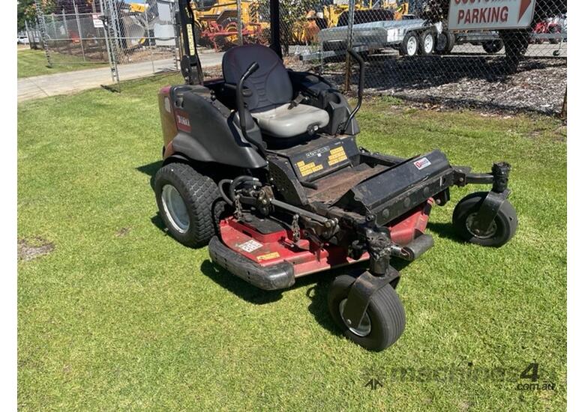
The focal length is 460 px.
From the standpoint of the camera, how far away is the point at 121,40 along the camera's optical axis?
22.1 m

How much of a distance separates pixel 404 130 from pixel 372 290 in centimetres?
495

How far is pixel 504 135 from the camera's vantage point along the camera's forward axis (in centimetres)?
637

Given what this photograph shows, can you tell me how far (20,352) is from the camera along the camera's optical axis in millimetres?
2986

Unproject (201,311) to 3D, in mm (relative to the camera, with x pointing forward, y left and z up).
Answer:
(3273, 645, -745)

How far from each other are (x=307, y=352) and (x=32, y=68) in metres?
22.1

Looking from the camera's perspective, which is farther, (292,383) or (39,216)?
(39,216)

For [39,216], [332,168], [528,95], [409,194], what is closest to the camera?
[409,194]

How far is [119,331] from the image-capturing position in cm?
312

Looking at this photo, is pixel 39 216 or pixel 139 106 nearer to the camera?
pixel 39 216

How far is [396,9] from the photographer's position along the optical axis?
16328mm

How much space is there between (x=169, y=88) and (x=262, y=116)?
3.60ft

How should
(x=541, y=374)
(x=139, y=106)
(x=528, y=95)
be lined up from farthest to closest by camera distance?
1. (x=139, y=106)
2. (x=528, y=95)
3. (x=541, y=374)

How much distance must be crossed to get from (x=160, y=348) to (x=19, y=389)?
808 millimetres

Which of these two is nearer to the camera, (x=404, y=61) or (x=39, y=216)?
(x=39, y=216)

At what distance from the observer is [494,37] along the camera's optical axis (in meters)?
12.4

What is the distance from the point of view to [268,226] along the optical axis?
3.58m

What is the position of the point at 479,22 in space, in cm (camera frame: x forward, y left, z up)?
(771, -312, 307)

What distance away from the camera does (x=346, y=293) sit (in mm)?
2789

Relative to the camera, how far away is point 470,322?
9.91 ft

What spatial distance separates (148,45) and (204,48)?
9.28ft

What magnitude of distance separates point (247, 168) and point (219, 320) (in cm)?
119

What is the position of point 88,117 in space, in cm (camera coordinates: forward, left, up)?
(957, 421, 182)
